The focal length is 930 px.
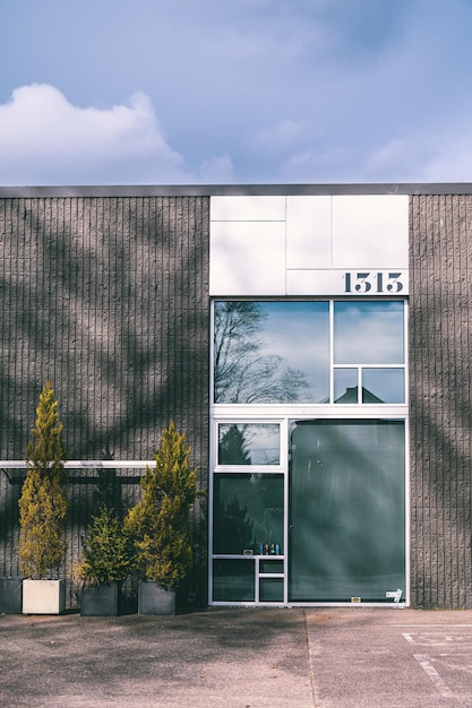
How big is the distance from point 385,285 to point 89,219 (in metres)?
4.61

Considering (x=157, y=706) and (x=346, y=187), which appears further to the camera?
(x=346, y=187)

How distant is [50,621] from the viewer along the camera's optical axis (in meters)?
12.4

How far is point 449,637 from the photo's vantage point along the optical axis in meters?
11.1

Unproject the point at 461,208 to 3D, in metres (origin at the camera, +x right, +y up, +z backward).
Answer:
(3.40, 2.19, -14.05)

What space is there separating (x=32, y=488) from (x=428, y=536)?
572 centimetres

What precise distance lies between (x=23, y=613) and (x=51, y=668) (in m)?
3.61

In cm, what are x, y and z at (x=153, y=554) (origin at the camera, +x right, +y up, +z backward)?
(-112, -273, -1266)

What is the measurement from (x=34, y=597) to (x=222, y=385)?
4056 millimetres

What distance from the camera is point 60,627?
39.4ft

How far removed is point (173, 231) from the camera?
14188 millimetres

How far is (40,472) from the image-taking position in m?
13.1

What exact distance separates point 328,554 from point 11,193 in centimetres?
731

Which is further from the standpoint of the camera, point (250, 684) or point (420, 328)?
point (420, 328)

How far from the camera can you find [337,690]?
8547 mm

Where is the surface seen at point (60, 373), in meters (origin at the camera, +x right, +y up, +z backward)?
(-2.66, -0.30, -14.12)

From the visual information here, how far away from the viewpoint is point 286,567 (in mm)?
13578

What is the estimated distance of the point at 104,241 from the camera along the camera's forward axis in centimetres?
1427

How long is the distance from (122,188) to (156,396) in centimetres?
324

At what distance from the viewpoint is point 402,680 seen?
8875mm

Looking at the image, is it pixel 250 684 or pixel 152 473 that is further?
pixel 152 473
